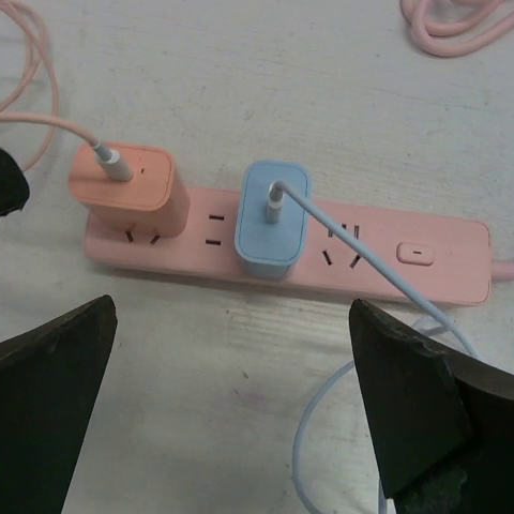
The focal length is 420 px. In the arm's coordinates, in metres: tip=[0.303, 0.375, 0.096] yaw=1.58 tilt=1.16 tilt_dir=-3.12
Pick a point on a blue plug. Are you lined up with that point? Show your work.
Blue plug: pixel (268, 246)
Spot straight below the gripper: (241, 333)
Error right in the image ≈ 0.013 m
Error up in the image ≈ 0.025 m
Image right, in the arm's axes = (cos(yaw), sin(yaw)) = (cos(1.58), sin(1.58)) = (-0.009, 1.000)
Image up, in the arm's axes = (-sin(yaw), cos(yaw)) = (-1.000, -0.009)
Move = error right * image right + error up * image up = 0.013 * (-0.009, 1.000) + 0.025 * (-1.000, -0.009) = (-0.025, 0.013) m
New position = tip + move = (0.303, 0.375) + (-0.025, 0.013) = (0.278, 0.388) m
Distance to move = sqrt((-0.025)^2 + 0.013^2) = 0.028 m
Lined up (within 0.02 m)? 0.028 >= 0.02, so no
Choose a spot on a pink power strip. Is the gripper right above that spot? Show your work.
Pink power strip: pixel (439, 254)
Spot straight below the gripper: (241, 333)
Error right in the image ≈ 0.097 m
Error up in the image ≈ 0.035 m
Image right, in the arm's axes = (cos(yaw), sin(yaw)) = (cos(1.58), sin(1.58)) = (-0.009, 1.000)
Image up, in the arm's axes = (-sin(yaw), cos(yaw)) = (-1.000, -0.009)
Move = error right * image right + error up * image up = 0.097 * (-0.009, 1.000) + 0.035 * (-1.000, -0.009) = (-0.036, 0.097) m
New position = tip + move = (0.303, 0.375) + (-0.036, 0.097) = (0.267, 0.472) m
Distance to move = sqrt((-0.036)^2 + 0.097^2) = 0.103 m
Lined up (within 0.02 m)? 0.103 >= 0.02, so no
